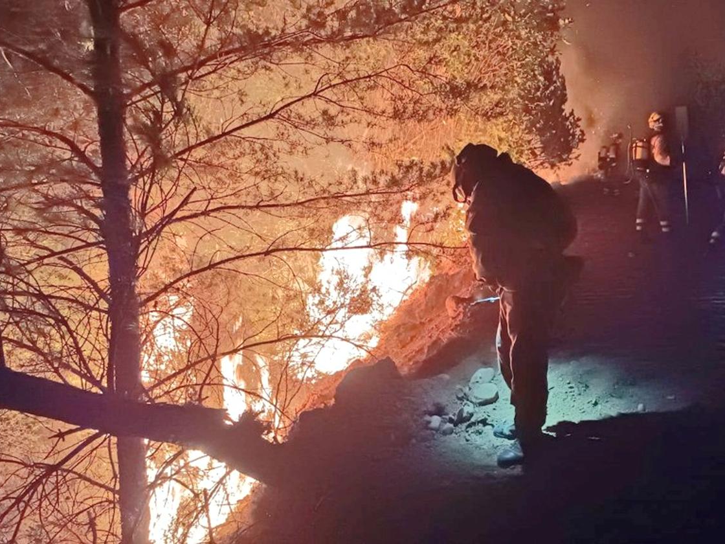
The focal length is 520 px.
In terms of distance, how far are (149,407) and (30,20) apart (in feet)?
12.7

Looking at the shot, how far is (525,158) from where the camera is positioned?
9417 mm

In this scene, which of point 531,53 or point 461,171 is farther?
point 531,53

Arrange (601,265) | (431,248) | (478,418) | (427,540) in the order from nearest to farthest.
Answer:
(427,540) → (478,418) → (601,265) → (431,248)

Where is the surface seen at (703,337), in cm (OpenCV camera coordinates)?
(347, 66, 522)

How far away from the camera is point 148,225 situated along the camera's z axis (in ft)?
22.4

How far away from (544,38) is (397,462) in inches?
292

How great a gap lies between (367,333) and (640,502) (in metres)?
6.95

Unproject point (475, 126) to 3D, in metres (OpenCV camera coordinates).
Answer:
(2.09, -2.69, 9.59)

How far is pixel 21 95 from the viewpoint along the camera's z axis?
5672 millimetres

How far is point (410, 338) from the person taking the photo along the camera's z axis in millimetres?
9665

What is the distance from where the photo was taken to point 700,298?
17.8ft

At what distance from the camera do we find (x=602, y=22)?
7099 millimetres

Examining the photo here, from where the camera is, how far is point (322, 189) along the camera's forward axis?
6975 millimetres

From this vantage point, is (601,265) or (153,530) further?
(153,530)

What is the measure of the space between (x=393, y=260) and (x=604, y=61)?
434 cm

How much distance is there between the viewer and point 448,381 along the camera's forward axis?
21.4 feet

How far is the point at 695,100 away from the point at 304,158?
889 cm

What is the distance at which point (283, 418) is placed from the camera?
31.3 ft

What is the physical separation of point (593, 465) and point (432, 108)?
4.81 meters

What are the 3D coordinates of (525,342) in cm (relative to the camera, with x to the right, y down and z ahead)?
(132, 58, 420)

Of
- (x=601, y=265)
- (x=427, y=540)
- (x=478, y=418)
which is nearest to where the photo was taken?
(x=427, y=540)

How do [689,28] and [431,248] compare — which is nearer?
[689,28]
